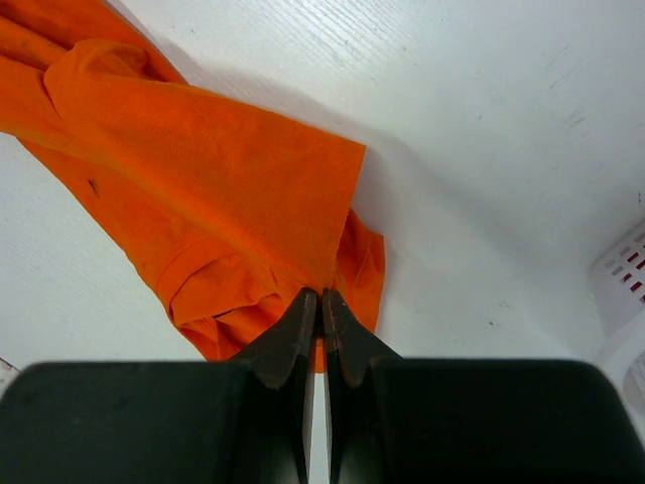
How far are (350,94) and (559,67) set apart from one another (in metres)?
0.117

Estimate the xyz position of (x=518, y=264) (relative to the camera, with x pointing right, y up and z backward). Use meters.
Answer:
(0.133, -0.016, -0.262)

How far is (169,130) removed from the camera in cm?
20.6

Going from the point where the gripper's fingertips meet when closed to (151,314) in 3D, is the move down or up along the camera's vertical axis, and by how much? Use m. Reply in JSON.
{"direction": "down", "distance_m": 0.040}

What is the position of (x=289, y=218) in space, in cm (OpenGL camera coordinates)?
(-1.4, 1.1, -19.8)

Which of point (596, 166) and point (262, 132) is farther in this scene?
point (596, 166)

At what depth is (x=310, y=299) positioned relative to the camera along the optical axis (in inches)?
5.00

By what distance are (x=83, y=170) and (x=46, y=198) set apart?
51 millimetres

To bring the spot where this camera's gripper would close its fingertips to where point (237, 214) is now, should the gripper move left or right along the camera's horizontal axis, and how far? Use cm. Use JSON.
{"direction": "left", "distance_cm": 4.0}

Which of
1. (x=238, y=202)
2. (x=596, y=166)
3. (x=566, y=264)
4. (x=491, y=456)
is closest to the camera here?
(x=491, y=456)

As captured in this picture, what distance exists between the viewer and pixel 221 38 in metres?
0.238

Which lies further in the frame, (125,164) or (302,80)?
(302,80)

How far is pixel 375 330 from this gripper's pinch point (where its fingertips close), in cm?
16.0

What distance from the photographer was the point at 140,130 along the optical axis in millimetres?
207

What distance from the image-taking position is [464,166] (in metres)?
0.245

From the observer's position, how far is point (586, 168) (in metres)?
0.234

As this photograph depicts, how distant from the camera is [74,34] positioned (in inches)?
9.54

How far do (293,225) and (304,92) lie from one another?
0.096 m

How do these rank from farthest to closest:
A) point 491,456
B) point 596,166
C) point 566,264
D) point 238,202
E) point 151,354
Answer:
point 151,354 > point 566,264 > point 596,166 > point 238,202 > point 491,456

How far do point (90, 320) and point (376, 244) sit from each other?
25.6 cm

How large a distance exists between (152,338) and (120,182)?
0.138m

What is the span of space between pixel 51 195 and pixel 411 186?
0.265m

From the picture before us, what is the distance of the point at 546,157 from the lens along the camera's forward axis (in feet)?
0.772

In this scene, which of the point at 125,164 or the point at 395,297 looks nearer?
the point at 125,164

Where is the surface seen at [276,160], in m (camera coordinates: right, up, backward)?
(-0.022, 0.042, -0.211)

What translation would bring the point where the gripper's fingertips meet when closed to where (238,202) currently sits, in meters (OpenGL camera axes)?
(-0.040, 0.040, -0.050)

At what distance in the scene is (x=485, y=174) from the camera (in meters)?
0.245
